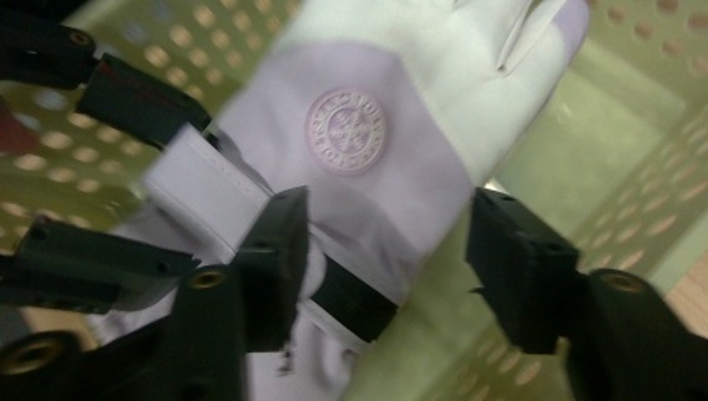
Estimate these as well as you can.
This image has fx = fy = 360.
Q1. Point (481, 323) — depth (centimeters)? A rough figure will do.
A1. It's 17 centimeters away.

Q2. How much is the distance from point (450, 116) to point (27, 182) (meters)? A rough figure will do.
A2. It's about 0.19 meters.

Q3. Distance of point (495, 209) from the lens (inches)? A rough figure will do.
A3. Point (495, 209) sits about 3 inches away.

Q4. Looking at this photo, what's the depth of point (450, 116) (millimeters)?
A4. The depth is 127 millimeters.

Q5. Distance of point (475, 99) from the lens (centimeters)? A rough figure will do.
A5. It's 13 centimeters away.

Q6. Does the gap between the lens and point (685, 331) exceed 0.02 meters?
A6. Yep.

